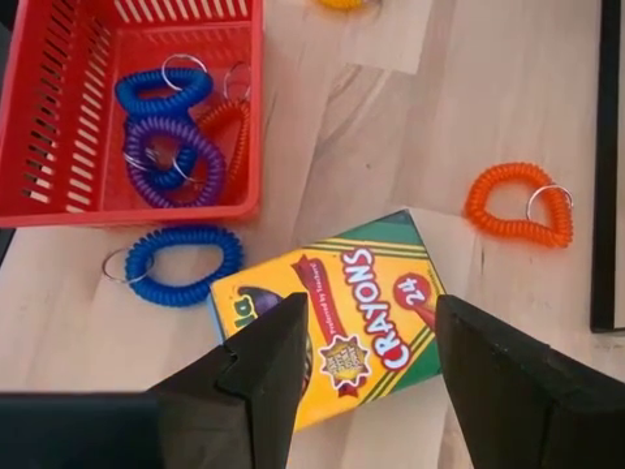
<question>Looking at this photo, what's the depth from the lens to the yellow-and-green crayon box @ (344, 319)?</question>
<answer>18.2cm</answer>
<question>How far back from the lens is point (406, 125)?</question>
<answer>23.1cm</answer>
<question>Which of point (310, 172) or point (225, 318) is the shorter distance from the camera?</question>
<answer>point (225, 318)</answer>
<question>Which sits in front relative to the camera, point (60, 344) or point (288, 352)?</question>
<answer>point (288, 352)</answer>
